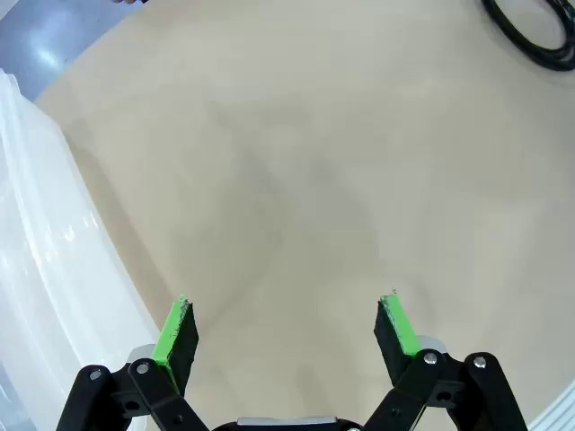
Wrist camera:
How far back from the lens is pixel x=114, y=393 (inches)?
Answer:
3.4
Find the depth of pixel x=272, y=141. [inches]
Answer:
10.1
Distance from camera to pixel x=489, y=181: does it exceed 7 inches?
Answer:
yes
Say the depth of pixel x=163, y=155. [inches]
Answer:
10.5
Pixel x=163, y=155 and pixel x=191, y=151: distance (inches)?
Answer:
1.1
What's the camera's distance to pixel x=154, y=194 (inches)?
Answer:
10.4
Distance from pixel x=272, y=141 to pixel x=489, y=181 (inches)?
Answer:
7.2
